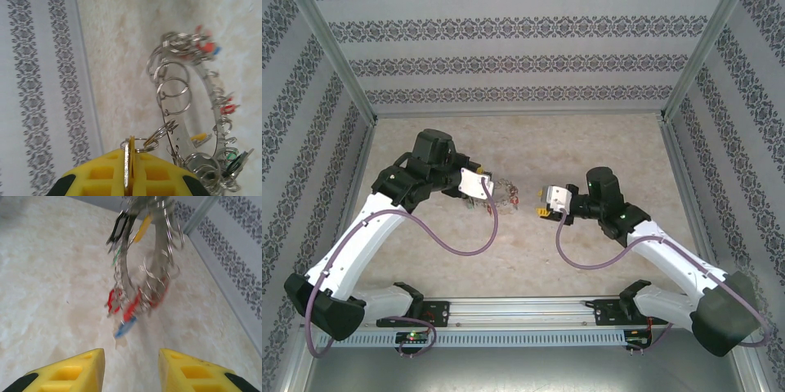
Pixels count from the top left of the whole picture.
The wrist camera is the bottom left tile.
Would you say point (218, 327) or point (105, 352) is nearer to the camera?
point (105, 352)

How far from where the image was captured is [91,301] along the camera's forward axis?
13.53 inches

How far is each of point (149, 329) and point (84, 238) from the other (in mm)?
313

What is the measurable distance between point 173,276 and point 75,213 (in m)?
0.377

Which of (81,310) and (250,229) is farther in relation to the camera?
(250,229)

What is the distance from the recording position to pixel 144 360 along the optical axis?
314 mm

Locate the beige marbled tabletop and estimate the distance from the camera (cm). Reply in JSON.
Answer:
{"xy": [49, 277], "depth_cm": 33.6}

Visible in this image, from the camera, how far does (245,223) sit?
58.0 centimetres

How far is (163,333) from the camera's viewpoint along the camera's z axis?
0.372 metres

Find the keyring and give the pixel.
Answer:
(126, 273)

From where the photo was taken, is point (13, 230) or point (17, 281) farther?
point (13, 230)

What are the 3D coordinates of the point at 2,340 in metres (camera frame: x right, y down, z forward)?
(-0.194, 0.068, 0.240)

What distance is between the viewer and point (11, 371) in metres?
0.224

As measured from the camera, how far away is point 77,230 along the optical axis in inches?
18.31

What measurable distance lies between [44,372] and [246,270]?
673 millimetres

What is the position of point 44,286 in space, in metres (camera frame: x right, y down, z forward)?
(-0.173, -0.018, 0.319)

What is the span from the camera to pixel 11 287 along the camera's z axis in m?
0.292

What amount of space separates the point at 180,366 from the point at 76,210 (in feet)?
1.922

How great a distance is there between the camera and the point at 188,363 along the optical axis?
0.234 ft
